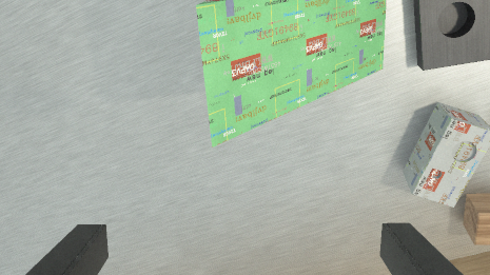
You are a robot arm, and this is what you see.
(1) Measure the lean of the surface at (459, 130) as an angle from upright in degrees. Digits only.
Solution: 90
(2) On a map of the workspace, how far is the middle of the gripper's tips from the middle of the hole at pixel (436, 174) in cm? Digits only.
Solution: 16.8
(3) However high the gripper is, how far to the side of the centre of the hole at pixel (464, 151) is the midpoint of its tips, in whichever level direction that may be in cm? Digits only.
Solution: 17.3
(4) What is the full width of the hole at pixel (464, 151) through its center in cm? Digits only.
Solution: 2.0
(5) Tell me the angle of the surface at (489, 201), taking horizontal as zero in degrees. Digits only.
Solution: 90
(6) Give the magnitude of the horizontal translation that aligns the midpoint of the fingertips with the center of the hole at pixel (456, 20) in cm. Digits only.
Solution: 13.9
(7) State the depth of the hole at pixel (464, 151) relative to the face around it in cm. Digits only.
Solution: 0.4
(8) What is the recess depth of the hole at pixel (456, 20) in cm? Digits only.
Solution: 1.9
